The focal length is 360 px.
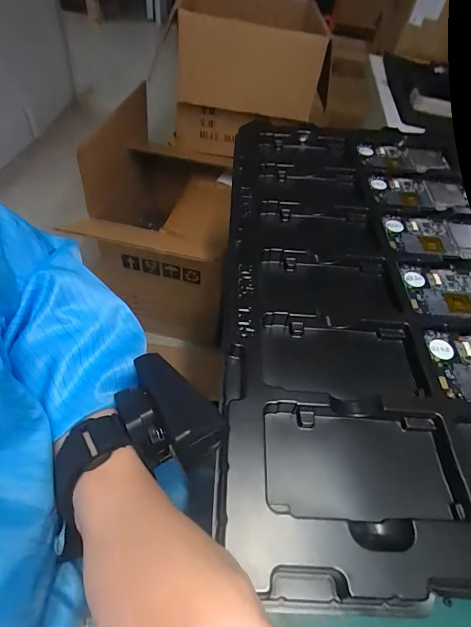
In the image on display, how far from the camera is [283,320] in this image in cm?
32.3

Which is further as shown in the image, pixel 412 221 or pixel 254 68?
pixel 254 68

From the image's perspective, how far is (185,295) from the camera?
101.1 cm

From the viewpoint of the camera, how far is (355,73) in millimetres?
1454

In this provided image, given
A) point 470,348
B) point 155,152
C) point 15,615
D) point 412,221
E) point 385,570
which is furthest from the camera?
point 155,152

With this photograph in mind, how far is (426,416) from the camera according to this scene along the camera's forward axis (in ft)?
0.88

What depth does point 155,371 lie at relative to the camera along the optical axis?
0.22m

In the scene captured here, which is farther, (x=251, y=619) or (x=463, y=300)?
(x=463, y=300)

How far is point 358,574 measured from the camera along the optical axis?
200 mm

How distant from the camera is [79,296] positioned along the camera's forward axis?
9.85 inches

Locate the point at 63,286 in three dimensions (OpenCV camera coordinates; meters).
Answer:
(-0.118, -0.018, 0.245)

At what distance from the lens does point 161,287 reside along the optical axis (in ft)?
3.31

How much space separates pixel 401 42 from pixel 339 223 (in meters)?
1.09

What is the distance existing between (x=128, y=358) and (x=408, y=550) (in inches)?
8.10

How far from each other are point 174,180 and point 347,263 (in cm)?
86.6

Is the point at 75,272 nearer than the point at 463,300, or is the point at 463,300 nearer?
the point at 75,272

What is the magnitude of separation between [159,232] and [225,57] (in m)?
0.56

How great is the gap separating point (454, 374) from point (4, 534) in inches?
12.58

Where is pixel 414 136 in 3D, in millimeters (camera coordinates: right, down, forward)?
(273, -270, 545)

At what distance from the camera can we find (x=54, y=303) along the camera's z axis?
0.771ft

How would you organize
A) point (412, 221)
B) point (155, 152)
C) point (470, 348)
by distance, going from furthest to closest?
point (155, 152) > point (412, 221) > point (470, 348)

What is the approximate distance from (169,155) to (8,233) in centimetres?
92.0

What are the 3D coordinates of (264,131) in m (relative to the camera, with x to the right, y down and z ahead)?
(0.044, -0.275, 0.538)
